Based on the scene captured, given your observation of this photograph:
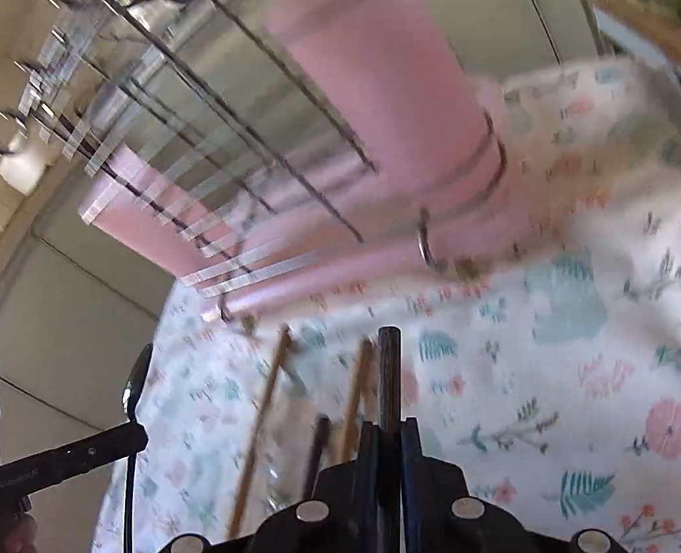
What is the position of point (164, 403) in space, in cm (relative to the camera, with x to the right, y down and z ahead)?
(-16.9, 11.3, 34.3)

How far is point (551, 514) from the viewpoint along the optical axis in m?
0.12

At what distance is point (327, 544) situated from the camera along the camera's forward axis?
0.215 feet

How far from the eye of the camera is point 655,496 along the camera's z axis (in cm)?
9.3

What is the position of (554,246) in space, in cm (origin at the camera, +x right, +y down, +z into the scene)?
(11.0, -1.8, 19.0)

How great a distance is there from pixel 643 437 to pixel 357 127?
0.565 ft

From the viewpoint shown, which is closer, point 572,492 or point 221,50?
point 572,492

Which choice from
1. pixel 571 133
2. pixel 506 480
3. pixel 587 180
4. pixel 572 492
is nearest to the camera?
pixel 572 492

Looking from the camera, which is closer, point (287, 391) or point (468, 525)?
point (468, 525)

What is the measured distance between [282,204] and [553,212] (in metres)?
0.20

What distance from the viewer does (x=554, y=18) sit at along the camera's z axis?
66.2 centimetres

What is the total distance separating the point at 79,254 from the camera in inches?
35.73

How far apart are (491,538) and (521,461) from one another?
0.312 ft

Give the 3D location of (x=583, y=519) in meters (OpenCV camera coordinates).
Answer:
(0.086, 0.086, 0.106)

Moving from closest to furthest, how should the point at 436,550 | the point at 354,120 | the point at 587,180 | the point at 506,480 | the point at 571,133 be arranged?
the point at 436,550, the point at 506,480, the point at 354,120, the point at 587,180, the point at 571,133

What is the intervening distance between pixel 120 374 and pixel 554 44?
50.99 inches

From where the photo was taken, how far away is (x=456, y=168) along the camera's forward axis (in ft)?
0.57

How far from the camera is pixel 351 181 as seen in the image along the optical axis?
0.876 ft

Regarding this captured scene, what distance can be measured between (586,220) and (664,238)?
0.141 ft

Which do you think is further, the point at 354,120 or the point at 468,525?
the point at 354,120

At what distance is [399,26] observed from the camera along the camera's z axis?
4.98 inches

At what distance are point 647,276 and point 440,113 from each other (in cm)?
11.9

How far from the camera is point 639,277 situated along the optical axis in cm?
15.1
